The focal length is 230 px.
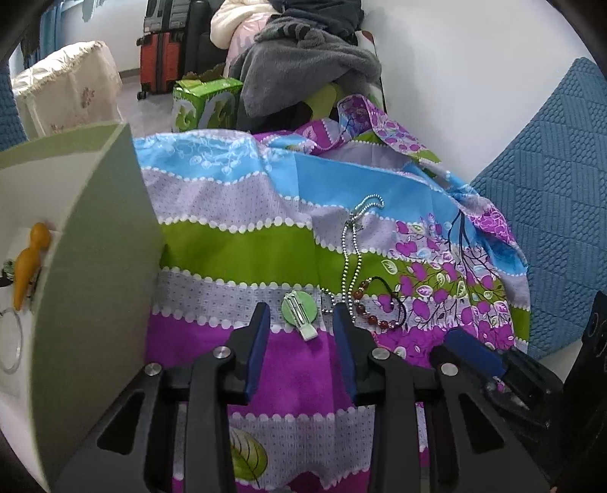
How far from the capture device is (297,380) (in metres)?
0.13

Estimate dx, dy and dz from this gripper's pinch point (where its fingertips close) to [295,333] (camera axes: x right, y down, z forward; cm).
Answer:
(-0.3, 2.3, 2.4)

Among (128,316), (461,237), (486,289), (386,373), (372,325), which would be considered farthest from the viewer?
(461,237)

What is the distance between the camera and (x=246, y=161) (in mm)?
222

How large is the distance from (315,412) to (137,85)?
1939 millimetres

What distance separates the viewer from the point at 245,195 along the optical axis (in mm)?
200

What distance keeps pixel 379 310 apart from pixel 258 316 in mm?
130

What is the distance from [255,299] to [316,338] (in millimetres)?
52

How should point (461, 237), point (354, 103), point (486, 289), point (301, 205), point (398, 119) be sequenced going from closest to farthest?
point (301, 205) → point (486, 289) → point (461, 237) → point (354, 103) → point (398, 119)

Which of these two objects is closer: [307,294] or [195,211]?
[307,294]

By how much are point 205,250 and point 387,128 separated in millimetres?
481

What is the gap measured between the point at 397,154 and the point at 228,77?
59.2 centimetres

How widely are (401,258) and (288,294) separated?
144 millimetres

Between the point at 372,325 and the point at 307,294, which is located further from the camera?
the point at 372,325

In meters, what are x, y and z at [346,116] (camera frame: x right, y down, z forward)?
(0.105, -0.301, 0.460)

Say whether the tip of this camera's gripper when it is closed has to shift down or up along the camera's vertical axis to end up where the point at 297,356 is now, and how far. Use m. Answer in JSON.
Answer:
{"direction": "down", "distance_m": 0.036}

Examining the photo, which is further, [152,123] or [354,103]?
[152,123]

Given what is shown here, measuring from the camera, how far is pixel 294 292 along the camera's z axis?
0.535ft

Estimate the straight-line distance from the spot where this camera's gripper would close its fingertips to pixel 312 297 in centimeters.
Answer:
3.7

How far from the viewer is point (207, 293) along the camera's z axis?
0.16 m

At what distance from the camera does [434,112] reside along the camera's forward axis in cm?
45.8

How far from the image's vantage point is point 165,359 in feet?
0.40

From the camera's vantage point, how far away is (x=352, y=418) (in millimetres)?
136

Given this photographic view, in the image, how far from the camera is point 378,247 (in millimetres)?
230

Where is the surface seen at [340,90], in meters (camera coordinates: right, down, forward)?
(0.092, -0.369, 0.441)

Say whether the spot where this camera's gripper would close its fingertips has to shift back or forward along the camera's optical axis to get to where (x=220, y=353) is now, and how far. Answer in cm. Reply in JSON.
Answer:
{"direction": "back", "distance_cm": 5.4}

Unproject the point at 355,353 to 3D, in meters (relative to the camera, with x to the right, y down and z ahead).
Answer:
(0.021, 0.039, 0.080)
